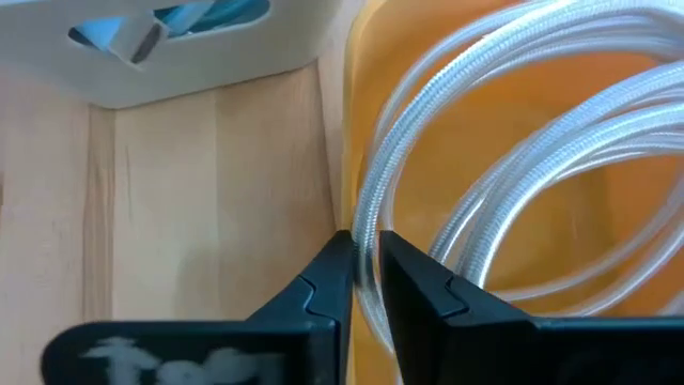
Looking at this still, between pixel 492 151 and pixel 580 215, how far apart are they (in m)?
0.055

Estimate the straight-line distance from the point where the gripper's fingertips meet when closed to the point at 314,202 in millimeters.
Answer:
62

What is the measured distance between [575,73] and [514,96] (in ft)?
0.084

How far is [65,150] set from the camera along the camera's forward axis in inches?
5.97

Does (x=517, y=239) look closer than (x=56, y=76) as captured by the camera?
No

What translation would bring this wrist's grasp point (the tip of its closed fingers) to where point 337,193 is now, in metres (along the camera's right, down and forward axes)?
(-0.012, -0.018, 0.058)

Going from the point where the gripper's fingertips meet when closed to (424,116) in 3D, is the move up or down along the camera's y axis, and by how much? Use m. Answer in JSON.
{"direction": "up", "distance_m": 0.039}

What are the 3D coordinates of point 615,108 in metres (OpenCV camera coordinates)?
(0.075, -0.023, 0.093)

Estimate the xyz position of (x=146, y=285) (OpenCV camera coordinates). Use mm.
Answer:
(-84, 40, 150)

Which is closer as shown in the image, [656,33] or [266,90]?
[656,33]

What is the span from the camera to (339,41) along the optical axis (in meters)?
0.177

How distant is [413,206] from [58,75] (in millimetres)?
144

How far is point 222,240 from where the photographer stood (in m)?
0.157

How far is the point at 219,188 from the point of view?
0.523ft

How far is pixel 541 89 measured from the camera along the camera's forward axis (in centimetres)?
16.1

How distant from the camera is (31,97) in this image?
0.152 meters

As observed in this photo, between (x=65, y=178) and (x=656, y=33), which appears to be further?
(x=65, y=178)

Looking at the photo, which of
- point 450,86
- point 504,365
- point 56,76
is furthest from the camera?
point 56,76

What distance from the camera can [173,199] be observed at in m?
0.156

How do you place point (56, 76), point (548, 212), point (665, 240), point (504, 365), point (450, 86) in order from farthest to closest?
point (548, 212) → point (665, 240) → point (56, 76) → point (450, 86) → point (504, 365)

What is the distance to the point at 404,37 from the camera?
0.431 feet

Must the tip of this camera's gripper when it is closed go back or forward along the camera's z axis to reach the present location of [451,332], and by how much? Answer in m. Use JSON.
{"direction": "back", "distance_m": 0.050}

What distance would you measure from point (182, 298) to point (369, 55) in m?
0.127

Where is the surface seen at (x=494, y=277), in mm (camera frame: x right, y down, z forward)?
(74, 41, 166)

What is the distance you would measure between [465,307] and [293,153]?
0.120m

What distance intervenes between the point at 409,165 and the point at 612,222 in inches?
4.11

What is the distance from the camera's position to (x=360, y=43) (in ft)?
0.373
